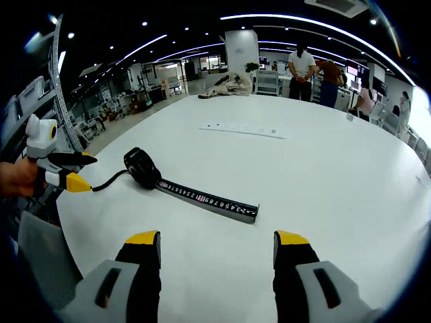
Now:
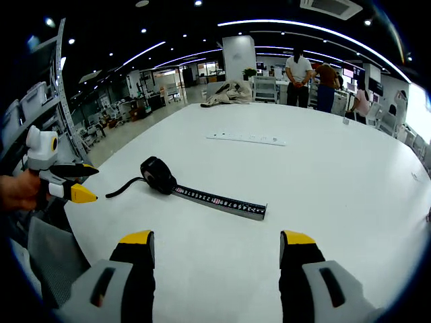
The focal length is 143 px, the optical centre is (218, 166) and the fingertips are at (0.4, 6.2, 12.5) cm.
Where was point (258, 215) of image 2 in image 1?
[248, 217]
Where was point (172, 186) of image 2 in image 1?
[156, 179]
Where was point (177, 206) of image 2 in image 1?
[162, 203]
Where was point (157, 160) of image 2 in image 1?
[139, 151]
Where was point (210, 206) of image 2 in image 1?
[194, 204]
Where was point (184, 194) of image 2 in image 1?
[167, 189]
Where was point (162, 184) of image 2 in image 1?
[145, 178]
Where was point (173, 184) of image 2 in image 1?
[157, 178]
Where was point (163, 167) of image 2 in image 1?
[146, 158]
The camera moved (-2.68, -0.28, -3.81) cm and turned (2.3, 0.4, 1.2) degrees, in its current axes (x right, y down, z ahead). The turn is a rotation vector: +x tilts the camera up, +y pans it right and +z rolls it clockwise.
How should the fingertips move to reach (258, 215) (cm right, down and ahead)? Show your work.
In image 1: (248, 217)
Lens distortion: small
With the camera's turn undone = (248, 217) rotated by (-2.3, -0.4, -1.2) degrees = (249, 223)
Disparity in x = 249 − 258 = -9 px, too small to triangulate
Estimated depth ≈ 25.1 cm
Right of the camera ≈ 7.6 cm
Down from the camera ≈ 9.3 cm
Offset = (right, down, depth) − fingertips = (7.6, 9.3, 25.1) − (0.4, 6.2, 12.5) = (7.2, 3.1, 12.6) cm
Would the fingertips close on that exact spot? no
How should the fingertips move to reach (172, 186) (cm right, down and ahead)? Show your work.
In image 1: (156, 179)
Lens distortion: too large to triangulate
Estimated depth ≈ 33.2 cm
Right of the camera ≈ -11.2 cm
Down from the camera ≈ 4.8 cm
Offset = (right, down, depth) − fingertips = (-11.2, 4.8, 33.2) − (0.4, 6.2, 12.5) = (-11.6, -1.4, 20.7) cm
Would the fingertips close on that exact spot? no
